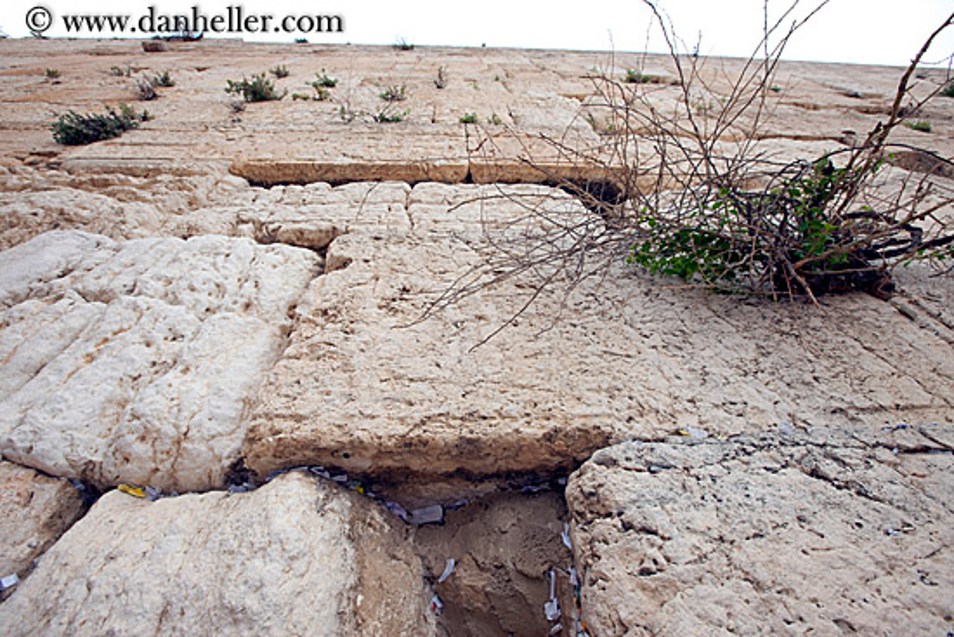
The green leafy plant seen at (96, 125) is at a depth of 3.78 m.
The estimated distance from the green leafy plant seen at (96, 125) to the weathered limestone block seen at (422, 375) is 3.49 m.
